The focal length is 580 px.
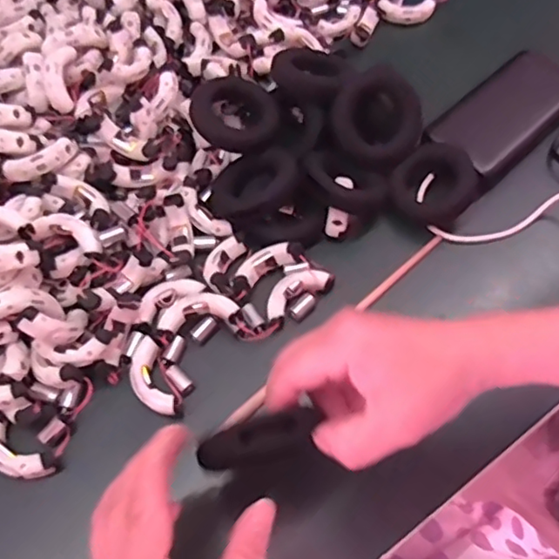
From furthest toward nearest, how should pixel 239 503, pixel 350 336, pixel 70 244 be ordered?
1. pixel 70 244
2. pixel 239 503
3. pixel 350 336

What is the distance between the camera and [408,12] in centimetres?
58.8

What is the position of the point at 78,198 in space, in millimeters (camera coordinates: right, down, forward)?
(-153, -62, 451)

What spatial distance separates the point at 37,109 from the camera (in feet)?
1.565

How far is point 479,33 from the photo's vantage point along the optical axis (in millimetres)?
623

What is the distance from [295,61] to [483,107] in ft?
0.553

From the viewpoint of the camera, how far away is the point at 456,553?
0.463 m

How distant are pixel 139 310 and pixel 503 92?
1.213 ft

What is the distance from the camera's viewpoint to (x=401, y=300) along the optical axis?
0.440 meters

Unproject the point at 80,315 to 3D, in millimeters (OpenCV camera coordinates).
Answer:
(-138, 25, 410)

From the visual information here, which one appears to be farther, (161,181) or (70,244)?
(161,181)

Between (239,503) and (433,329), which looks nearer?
(433,329)

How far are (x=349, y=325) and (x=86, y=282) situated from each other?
207mm

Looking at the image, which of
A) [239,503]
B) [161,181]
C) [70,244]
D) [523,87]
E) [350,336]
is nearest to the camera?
[350,336]

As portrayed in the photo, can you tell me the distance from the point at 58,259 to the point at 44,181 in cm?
6.8

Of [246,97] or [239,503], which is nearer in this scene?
[239,503]

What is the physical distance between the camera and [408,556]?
48.4 centimetres

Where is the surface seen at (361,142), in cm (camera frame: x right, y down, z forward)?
(6.7, -11.1, 47.3)

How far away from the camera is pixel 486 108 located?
0.508 metres

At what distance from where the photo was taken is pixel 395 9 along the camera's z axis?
0.589 metres

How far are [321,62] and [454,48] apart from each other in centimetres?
18.3

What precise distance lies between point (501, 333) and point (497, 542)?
0.289 m

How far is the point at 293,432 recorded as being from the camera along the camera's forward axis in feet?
0.971
